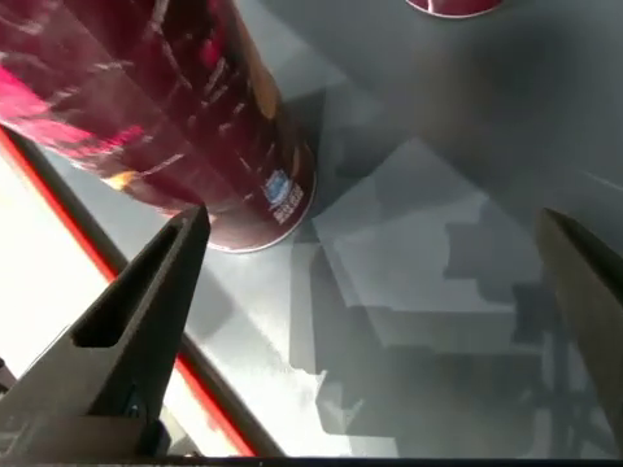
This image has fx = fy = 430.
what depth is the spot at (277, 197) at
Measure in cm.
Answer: It's 17.3 cm away.
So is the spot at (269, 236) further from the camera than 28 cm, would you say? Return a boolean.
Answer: false
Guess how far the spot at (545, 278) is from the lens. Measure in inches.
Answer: Somewhere near 7.1 in.
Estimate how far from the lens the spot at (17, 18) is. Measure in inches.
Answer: I'd estimate 2.7 in.
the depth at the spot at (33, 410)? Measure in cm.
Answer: I'd estimate 6.8 cm.
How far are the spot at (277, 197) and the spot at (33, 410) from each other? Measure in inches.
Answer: 4.6 in or so.
